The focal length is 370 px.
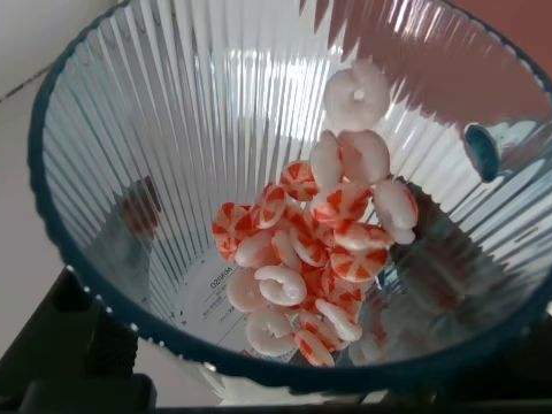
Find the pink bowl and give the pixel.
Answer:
[267, 219]

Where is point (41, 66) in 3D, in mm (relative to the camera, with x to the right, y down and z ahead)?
(-266, -161, 393)

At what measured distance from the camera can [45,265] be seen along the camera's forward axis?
1.176ft

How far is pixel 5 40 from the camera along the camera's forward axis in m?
0.331

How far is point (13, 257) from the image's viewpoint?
35.3 cm

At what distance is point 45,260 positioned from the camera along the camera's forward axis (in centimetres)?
36.0

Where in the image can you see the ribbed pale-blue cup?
(162,138)

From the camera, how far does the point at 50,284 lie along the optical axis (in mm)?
355

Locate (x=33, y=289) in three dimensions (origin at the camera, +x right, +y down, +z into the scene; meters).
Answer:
(-0.245, 0.083, 0.350)

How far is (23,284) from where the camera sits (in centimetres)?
34.9

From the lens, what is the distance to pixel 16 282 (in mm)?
348

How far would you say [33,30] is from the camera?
34.9 cm
